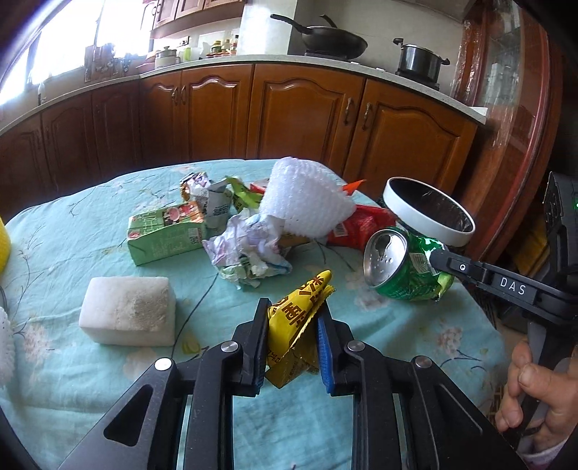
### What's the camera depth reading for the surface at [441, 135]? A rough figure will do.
About 61 cm.

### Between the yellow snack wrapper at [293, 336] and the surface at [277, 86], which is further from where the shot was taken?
The surface at [277, 86].

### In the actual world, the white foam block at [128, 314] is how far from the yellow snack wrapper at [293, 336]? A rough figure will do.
About 13 cm.

